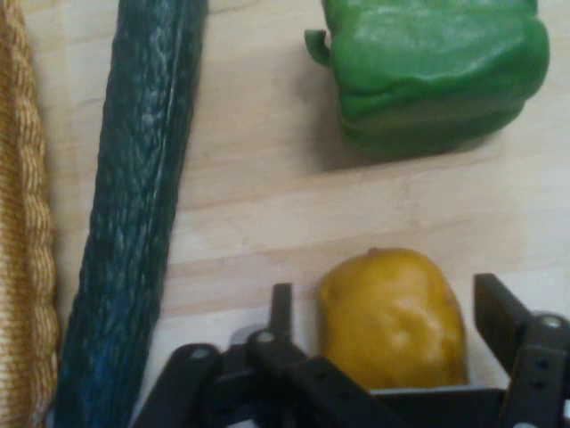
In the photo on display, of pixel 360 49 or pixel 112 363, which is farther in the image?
pixel 112 363

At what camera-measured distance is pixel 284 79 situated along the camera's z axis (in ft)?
0.84

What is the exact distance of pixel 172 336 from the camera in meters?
0.25

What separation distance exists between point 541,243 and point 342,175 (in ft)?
0.29

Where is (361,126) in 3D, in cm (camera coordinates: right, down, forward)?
(2.9, -3.3, 20.6)

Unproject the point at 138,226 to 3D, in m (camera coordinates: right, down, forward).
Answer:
(-0.062, 0.005, 0.227)

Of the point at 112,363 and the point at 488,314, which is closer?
the point at 488,314

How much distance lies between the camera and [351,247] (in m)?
0.24

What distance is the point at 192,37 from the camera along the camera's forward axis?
0.797 ft

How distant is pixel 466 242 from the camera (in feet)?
0.76

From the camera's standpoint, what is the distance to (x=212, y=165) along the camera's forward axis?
0.836 ft

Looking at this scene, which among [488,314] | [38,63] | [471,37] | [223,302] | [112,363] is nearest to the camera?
[488,314]

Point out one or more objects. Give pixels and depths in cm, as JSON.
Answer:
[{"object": "yellow fruit", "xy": [391, 317], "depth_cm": 17.8}]

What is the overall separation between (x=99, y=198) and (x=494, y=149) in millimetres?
170

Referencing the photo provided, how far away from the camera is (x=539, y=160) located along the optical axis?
230 millimetres

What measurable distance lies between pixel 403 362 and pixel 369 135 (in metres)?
0.09

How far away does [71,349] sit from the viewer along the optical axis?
0.717 ft

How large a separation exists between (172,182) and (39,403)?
0.334ft
